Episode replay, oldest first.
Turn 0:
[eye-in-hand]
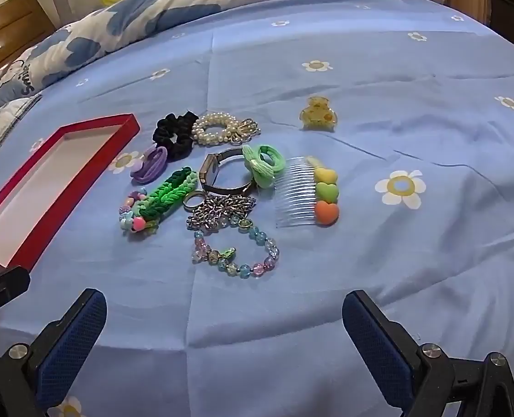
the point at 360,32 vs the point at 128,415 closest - The point at 128,415
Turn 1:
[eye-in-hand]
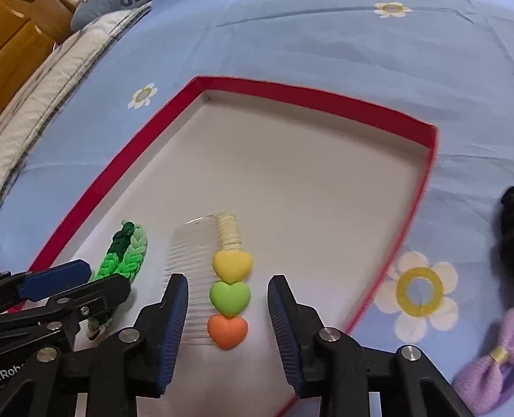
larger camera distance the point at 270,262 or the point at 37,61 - The point at 37,61
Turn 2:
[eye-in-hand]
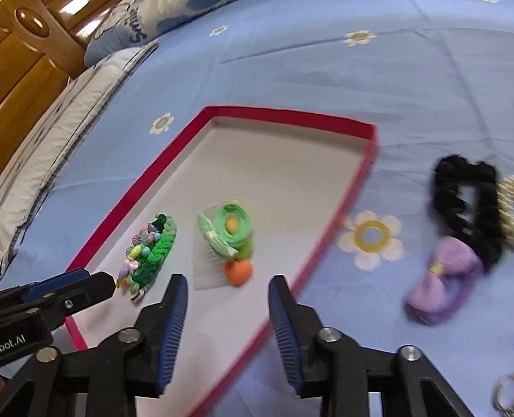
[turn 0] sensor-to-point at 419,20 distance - 56.0 cm
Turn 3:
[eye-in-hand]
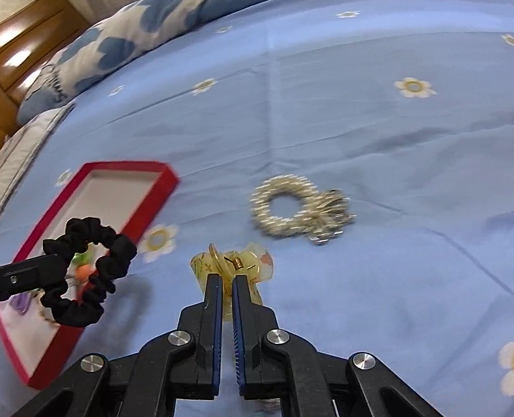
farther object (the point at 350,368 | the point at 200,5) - The point at 200,5
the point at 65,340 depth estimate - 19.8 cm
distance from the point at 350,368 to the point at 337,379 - 0.5 cm
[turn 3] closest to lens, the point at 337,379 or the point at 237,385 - The point at 337,379
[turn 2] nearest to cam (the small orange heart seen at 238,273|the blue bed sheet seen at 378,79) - The small orange heart
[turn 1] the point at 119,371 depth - 5.9 cm
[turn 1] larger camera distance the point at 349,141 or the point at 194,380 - The point at 349,141
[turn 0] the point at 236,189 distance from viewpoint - 25.7 cm
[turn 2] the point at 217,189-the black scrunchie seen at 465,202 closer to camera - The black scrunchie seen at 465,202
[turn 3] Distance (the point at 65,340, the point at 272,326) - 22.8 cm
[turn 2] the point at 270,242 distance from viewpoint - 21.5 cm
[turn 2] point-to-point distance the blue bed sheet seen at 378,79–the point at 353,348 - 28.9 cm
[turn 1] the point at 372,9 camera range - 24.6 cm
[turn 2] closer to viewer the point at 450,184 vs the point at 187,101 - The point at 450,184
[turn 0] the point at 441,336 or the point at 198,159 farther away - The point at 198,159
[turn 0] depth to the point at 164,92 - 46.3 cm
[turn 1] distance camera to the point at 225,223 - 17.2 cm
